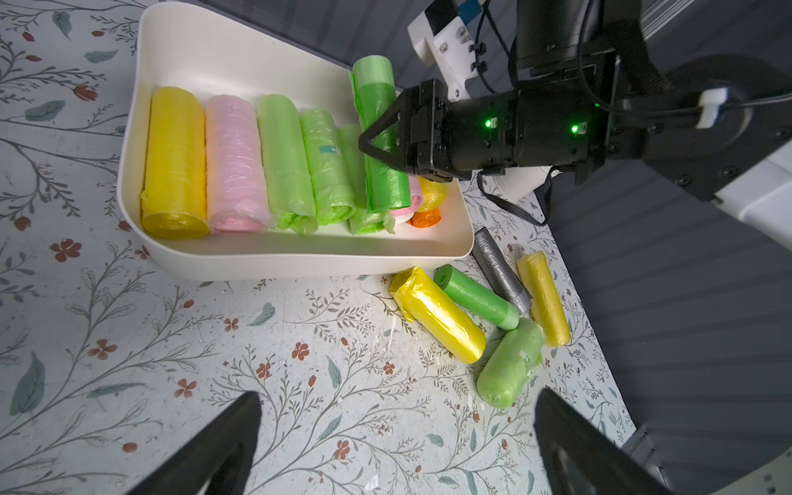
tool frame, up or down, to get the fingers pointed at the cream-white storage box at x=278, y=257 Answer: The gripper should go down.
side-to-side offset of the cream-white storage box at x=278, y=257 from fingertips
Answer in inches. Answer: Around 3.8 in to the left.
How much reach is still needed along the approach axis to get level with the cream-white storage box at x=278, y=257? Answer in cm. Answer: About 13.7 cm.
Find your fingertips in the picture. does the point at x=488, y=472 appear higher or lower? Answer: The point at x=488, y=472 is lower in the picture.
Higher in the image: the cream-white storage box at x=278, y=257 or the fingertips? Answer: In the image, the cream-white storage box at x=278, y=257 appears higher than the fingertips.
